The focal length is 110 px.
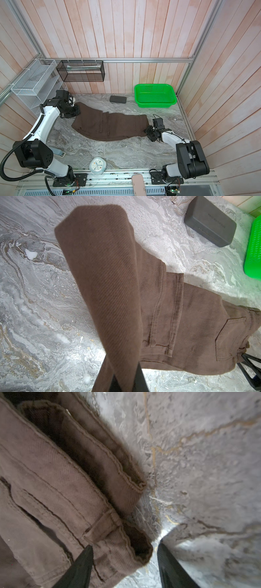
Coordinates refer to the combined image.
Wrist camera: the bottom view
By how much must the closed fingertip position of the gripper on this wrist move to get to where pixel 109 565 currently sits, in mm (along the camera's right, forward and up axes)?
(-12, 3, -15)

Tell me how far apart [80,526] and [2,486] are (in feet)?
0.363

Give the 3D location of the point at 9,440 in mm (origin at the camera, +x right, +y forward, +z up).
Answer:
(-90, 76, 35)

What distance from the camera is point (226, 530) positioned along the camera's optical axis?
68 millimetres

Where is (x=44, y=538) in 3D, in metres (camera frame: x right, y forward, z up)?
(-0.106, 0.129, -0.055)

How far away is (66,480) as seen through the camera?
0.278ft

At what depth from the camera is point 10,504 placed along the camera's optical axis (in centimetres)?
11.8

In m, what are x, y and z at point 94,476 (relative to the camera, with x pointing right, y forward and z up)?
(-0.032, 0.092, 0.011)

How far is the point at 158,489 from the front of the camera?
0.082 meters

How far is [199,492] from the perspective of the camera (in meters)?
0.069

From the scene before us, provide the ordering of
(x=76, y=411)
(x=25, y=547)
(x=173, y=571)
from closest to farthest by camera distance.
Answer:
(x=173, y=571) < (x=76, y=411) < (x=25, y=547)

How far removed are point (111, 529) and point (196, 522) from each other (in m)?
0.063

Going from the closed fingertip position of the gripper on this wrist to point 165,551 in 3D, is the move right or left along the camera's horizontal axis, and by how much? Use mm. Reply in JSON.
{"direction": "right", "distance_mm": 32}

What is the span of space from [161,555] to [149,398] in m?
0.102

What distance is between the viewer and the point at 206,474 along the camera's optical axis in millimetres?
65

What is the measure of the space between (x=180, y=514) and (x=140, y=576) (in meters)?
0.094

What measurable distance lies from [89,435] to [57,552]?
0.135 metres

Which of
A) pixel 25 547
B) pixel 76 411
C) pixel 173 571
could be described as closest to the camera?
pixel 173 571

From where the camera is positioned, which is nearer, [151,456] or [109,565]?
[151,456]

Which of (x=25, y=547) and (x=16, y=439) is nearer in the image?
(x=16, y=439)

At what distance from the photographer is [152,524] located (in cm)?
9.5

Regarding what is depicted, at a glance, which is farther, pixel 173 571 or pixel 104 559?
pixel 104 559

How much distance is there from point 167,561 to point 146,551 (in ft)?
0.069

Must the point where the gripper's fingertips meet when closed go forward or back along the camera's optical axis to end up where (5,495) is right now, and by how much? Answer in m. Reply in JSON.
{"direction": "forward", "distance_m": 0.024}

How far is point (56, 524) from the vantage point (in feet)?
0.350

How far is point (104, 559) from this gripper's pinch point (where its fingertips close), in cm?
1.9

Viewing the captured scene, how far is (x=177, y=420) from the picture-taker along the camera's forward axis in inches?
2.49
